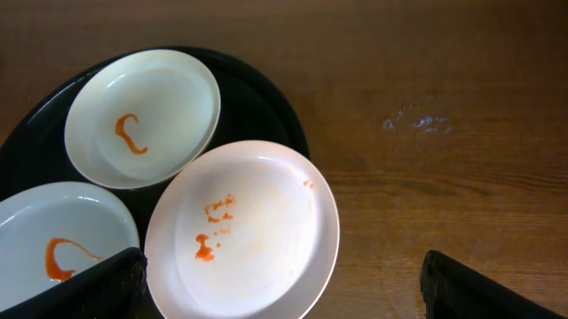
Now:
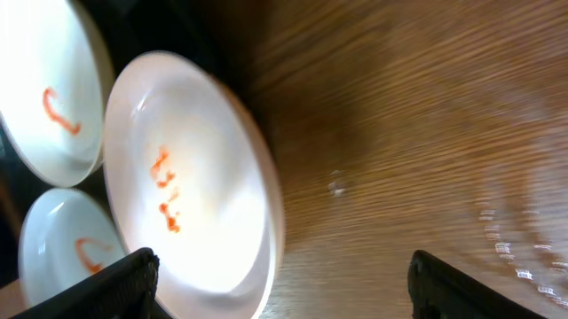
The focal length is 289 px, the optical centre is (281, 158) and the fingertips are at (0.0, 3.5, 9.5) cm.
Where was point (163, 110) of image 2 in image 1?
[250, 173]
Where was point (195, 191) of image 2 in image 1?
[246, 234]
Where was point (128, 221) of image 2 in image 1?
[154, 237]
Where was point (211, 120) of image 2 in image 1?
[289, 193]
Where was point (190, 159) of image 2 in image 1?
[254, 210]
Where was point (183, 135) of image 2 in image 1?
[256, 192]
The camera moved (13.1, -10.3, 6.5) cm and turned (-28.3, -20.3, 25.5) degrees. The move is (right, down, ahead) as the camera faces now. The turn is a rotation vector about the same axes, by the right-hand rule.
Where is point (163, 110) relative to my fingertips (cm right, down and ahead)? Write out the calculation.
Match in image 1: (250, 173)
Lens distortion: small
Corrected for the turn = (250, 173) rotated by (28.3, 20.3, -25.5) degrees = (330, 12)
Shift in x = 330 − 163 = 167 px
Pixels from centre = 330 − 281 = 49 px
Depth = (focal length × move right − pixels from centre × move ahead) ÷ shift = (289 × 13.1 − 49 × 6.5) ÷ 167 = (3785.9 − 318.5) ÷ 167 = 3467.4 ÷ 167 = 20.8 cm
Right of the camera = (x − centre x) × depth ÷ focal length = (163 − 281) × 20.8 ÷ 289 = -8.5 cm
Down from the camera = (y − centre y) × depth ÷ focal length = (110 − 158) × 20.8 ÷ 289 = -3.5 cm
From the fingertips = (right, down, depth) − fingertips = (-8.5, -3.5, 20.8) − (0.0, 3.5, 9.5) = (-8.5, -7.0, 11.3) cm
Would closing now pinch that exact spot? no
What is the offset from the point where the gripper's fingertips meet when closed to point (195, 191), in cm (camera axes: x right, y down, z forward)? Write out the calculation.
Match in image 1: (246, 234)
Lens distortion: small
Corrected for the turn = (246, 234) rotated by (28.3, 20.3, -25.5) degrees = (353, 76)
Shift in x = 353 − 195 = 158 px
Pixels from centre = 353 − 281 = 72 px
Depth = (focal length × move right − pixels from centre × move ahead) ÷ shift = (289 × 13.1 − 72 × 6.5) ÷ 158 = (3785.9 − 468) ÷ 158 = 3317.9 ÷ 158 = 21.0 cm
Right of the camera = (x − centre x) × depth ÷ focal length = (195 − 281) × 21.0 ÷ 289 = -6.2 cm
Down from the camera = (y − centre y) × depth ÷ focal length = (191 − 158) × 21.0 ÷ 289 = 2.4 cm
From the fingertips = (right, down, depth) − fingertips = (-6.2, 2.4, 21.0) − (0.0, 3.5, 9.5) = (-6.2, -1.1, 11.5) cm
Would closing now pinch that exact spot? no
